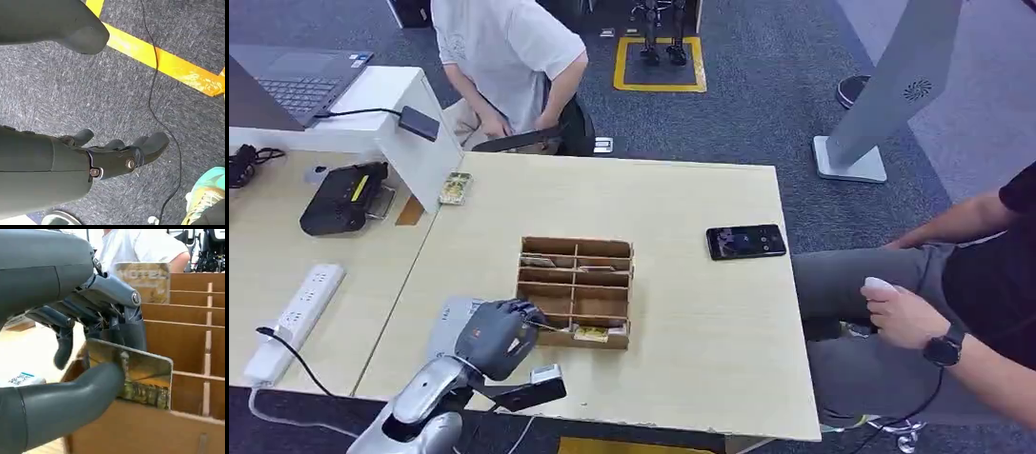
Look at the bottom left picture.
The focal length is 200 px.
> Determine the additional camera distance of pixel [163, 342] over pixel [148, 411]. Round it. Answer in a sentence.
That's about 6 cm.
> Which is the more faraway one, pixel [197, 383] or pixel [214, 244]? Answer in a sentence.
Pixel [214, 244] is further.
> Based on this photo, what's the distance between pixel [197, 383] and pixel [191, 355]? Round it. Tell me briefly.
Straight line: 5 cm.
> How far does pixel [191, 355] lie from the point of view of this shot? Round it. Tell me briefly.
Roughly 15 cm from the viewpoint.
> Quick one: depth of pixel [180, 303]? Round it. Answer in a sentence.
Its depth is about 19 cm.
